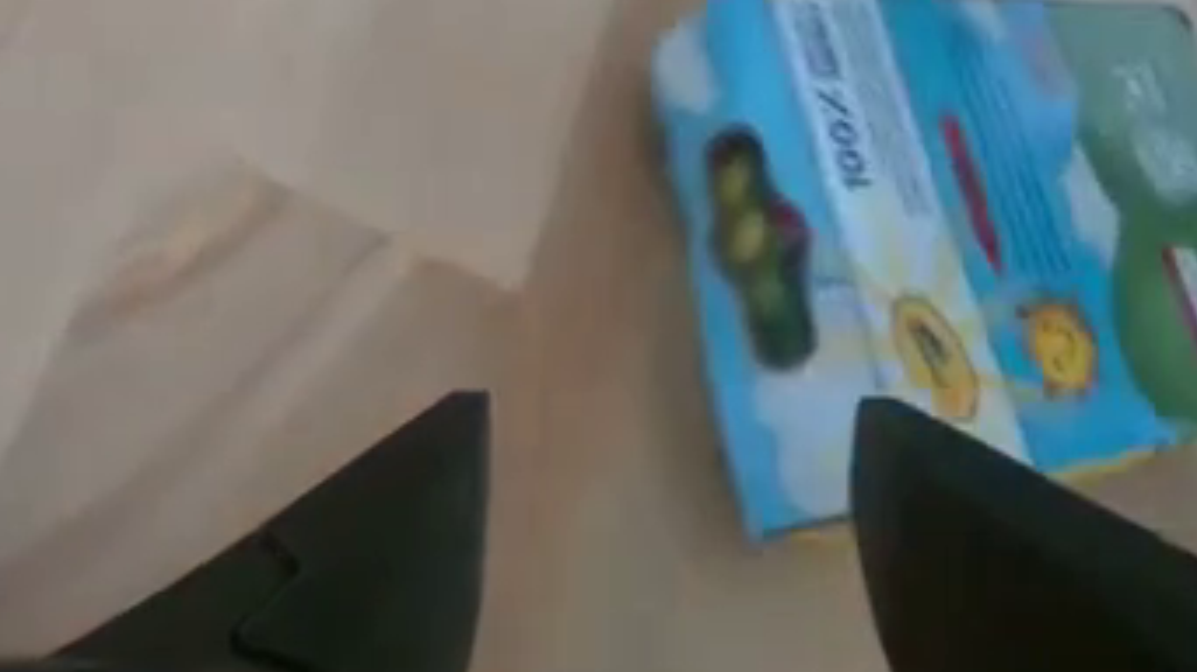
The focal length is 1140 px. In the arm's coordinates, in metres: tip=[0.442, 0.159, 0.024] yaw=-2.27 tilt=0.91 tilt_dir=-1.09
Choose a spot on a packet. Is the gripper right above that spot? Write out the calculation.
Packet: at (981, 253)
Going straight down, the gripper lands at: (544, 509)
Offset right in the image ≈ 0.050 m
Offset up in the image ≈ 0.033 m
Image right, in the arm's axes = (cos(yaw), sin(yaw)) = (cos(-2.27), sin(-2.27)) = (-0.644, -0.765)
Image up, in the arm's axes = (-sin(yaw), cos(yaw)) = (0.765, -0.644)
Move = offset right × image right + offset up × image up = 0.050 × (-0.644, -0.765) + 0.033 × (0.765, -0.644) = (-0.007, -0.060) m
Target = tip + move = (0.442, 0.159) + (-0.007, -0.060) = (0.435, 0.099) m
Distance to move = √((-0.007)² + (-0.060)²) = 0.060 m
Lined up (within 0.02 m)? 0.060 ≥ 0.02, so no
